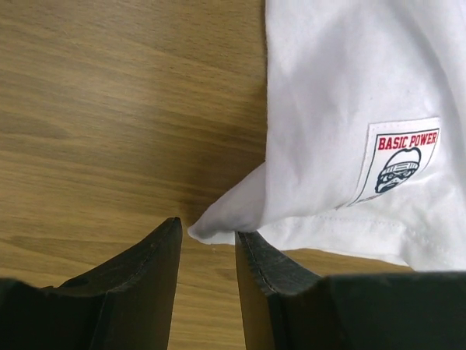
Suppose the robot wants the white cloth near <366, 82> to leave its view as fast as possible. Should it rotate the camera left or right?
Options: left | right
left
If the image were mistakenly rotated a full 360 degrees, which side of centre would the sewn label near <401, 147> land on, right or left?
Options: left | right
right
